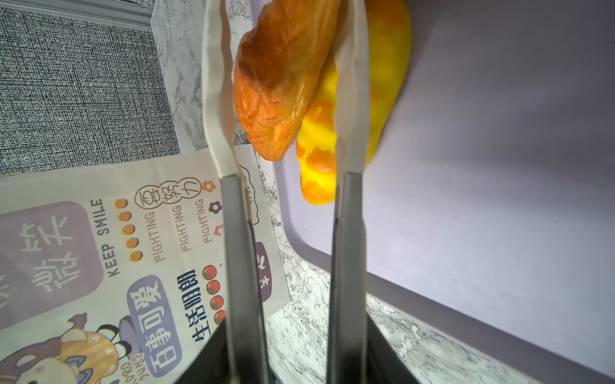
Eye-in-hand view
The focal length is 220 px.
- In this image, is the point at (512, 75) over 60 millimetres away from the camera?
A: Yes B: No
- A
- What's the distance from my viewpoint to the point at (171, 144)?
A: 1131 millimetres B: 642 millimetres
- B
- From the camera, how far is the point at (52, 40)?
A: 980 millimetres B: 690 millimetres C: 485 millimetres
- C
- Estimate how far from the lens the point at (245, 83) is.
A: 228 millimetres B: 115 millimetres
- B
